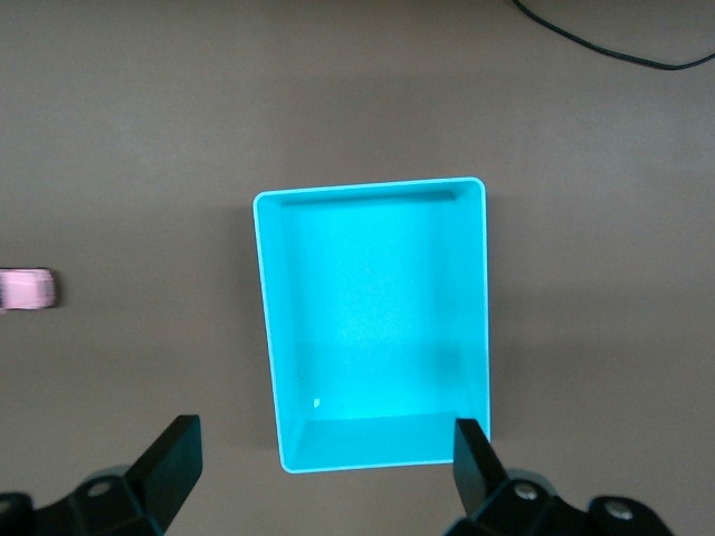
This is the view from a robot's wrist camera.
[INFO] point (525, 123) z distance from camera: 53.4 cm.
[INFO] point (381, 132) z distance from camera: 53.6 cm.
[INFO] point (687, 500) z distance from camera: 60.9 cm.
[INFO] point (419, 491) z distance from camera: 60.8 cm.
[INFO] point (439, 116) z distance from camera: 53.3 cm.
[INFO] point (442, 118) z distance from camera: 53.3 cm.
